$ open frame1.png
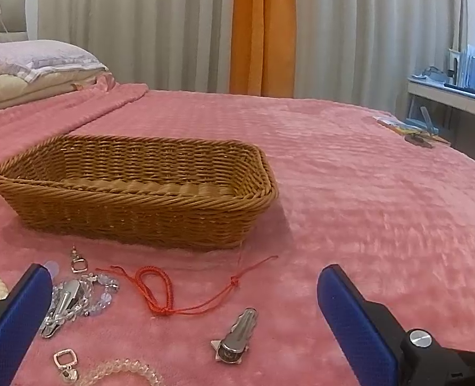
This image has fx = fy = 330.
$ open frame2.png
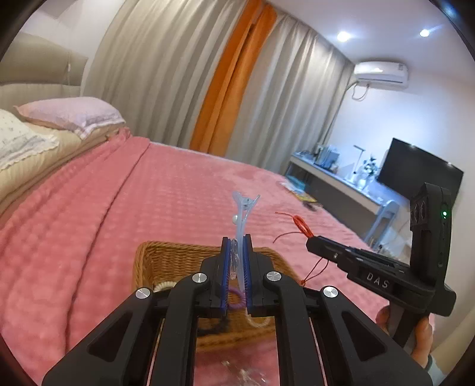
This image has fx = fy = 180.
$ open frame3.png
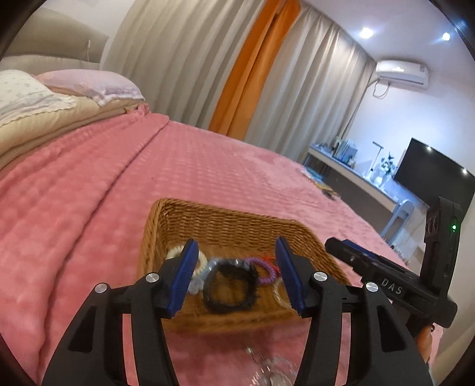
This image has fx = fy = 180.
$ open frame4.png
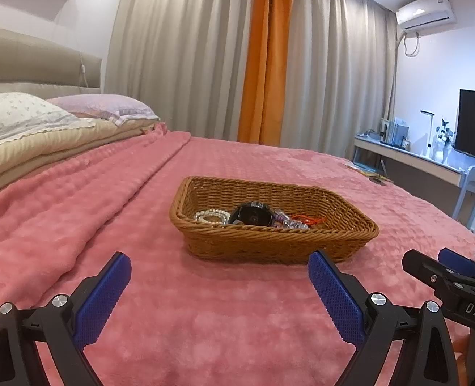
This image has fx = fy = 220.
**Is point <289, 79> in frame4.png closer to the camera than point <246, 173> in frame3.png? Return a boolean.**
false

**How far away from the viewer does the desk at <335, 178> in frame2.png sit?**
158.4 centimetres

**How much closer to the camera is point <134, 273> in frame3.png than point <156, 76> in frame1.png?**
178.9 centimetres

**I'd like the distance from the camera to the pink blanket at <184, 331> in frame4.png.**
15.9 centimetres

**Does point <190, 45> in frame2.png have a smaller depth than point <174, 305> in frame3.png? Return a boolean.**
false

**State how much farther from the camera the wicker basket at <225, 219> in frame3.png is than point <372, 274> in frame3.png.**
18.0 centimetres

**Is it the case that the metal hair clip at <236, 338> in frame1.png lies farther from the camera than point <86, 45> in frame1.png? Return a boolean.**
false

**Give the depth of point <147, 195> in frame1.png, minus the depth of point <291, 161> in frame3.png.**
-116.8 centimetres

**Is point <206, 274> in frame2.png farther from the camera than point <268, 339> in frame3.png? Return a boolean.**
false

